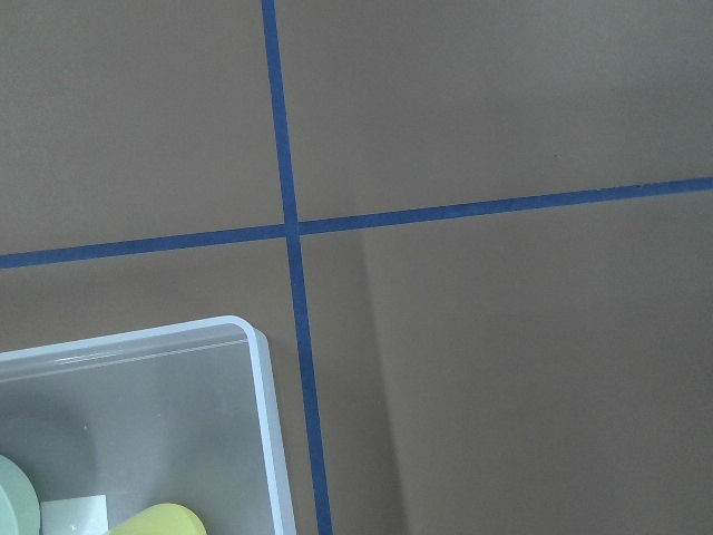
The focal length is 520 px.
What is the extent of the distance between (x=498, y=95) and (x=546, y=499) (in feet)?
0.992

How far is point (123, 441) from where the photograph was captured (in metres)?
0.368

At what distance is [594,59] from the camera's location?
402 millimetres

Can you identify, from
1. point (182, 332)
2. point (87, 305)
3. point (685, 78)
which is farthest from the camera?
point (685, 78)

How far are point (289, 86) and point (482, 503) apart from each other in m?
0.339

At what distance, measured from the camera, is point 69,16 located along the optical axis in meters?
0.393

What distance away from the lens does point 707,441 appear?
380 mm

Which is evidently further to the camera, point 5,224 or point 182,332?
point 5,224

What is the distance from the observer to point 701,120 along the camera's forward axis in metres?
0.401

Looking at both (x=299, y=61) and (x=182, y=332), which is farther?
(x=299, y=61)

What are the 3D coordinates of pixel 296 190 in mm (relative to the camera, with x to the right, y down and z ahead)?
(-45, -60, 387)

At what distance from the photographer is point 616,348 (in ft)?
1.261

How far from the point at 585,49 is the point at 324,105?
0.208m

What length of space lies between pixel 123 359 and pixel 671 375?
40.2cm

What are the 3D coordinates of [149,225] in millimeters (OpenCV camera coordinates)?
(-153, -33, 382)

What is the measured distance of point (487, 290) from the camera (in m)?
0.385

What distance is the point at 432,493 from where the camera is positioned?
1.219 feet

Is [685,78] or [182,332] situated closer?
[182,332]

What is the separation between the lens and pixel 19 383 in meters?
0.368

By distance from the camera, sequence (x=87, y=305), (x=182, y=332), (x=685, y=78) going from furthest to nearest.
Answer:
(x=685, y=78)
(x=87, y=305)
(x=182, y=332)

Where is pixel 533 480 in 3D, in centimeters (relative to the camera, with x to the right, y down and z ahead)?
(12.7, 15.2, 37.4)

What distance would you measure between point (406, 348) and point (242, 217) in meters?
0.155

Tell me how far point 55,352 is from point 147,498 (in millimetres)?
150
